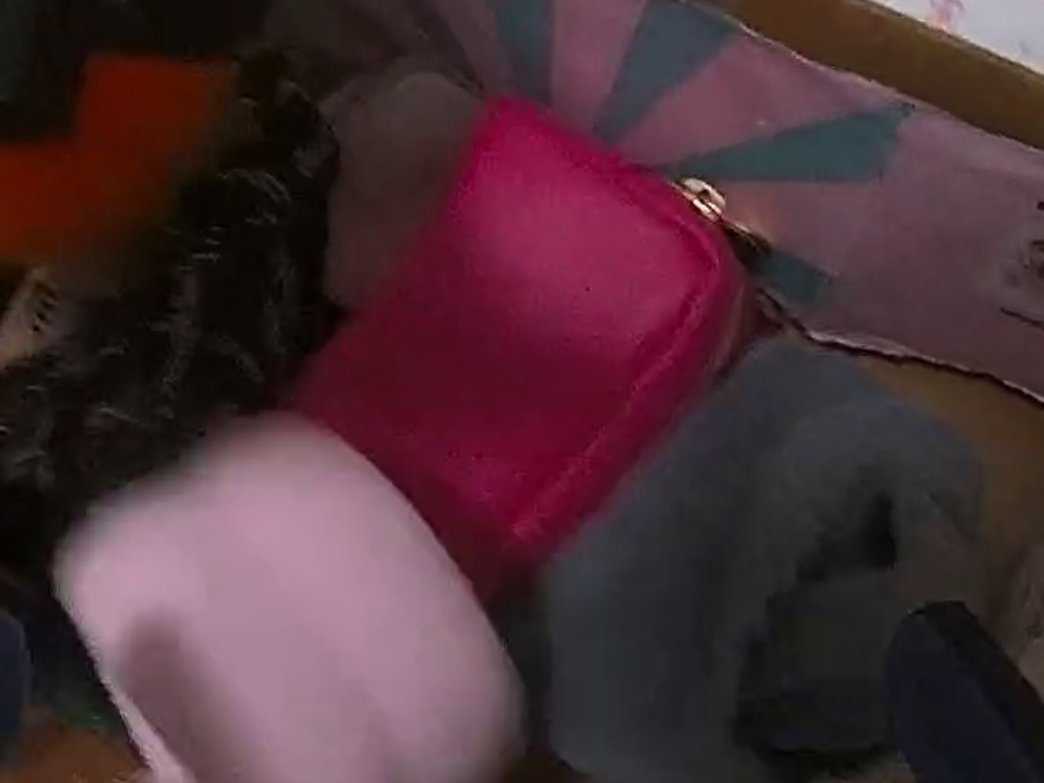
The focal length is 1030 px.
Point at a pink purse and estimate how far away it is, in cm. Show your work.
Pixel: (531, 336)
Endpoints: (392, 263), (656, 442)
Apparent size = sqrt((656 - 392)^2 + (442 - 263)^2) = 319 px
Actual size ≈ 5.5 cm
Depth = focal length * actual size / apparent size = 1030 * 5.5 / 319 = 17.8 cm
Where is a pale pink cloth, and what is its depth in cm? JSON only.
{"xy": [298, 652], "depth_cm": 12.9}
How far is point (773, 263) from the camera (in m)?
0.194
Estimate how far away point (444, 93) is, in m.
0.213
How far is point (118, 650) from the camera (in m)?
0.137
